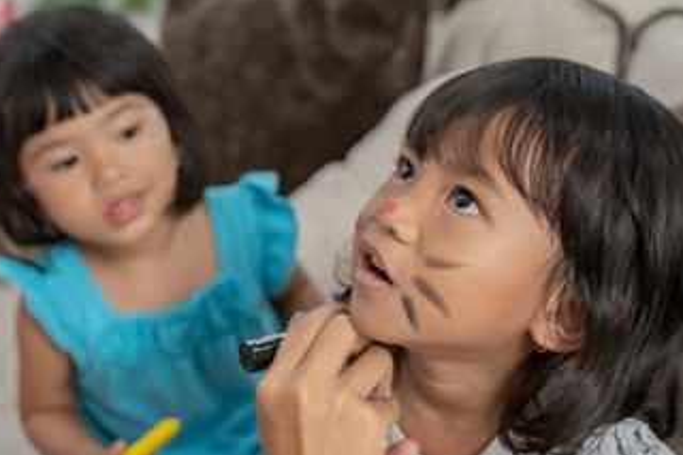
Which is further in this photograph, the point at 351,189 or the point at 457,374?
the point at 351,189

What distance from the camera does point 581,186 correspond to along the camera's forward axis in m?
0.76

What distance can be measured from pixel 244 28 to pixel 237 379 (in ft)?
2.15

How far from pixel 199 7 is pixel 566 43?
2.12ft

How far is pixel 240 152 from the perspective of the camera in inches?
65.2

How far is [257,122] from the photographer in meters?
1.65

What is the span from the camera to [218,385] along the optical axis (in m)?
1.22

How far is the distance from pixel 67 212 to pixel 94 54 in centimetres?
16

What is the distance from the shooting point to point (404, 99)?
151 centimetres

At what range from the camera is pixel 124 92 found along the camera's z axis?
114 cm

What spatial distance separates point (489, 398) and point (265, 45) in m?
0.93

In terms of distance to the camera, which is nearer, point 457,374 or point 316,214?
point 457,374

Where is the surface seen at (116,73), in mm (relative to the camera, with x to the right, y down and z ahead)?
(-226, -154, 1129)

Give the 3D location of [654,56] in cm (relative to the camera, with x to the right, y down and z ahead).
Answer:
(35, -19, 130)

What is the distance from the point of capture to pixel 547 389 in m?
0.81

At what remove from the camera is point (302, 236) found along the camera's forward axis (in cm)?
137

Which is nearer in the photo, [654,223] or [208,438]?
[654,223]

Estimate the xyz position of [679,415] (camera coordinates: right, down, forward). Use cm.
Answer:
(28, 15, 98)

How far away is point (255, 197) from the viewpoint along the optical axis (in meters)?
1.28

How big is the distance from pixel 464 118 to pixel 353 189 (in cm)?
51

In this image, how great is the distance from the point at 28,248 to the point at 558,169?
0.69 m
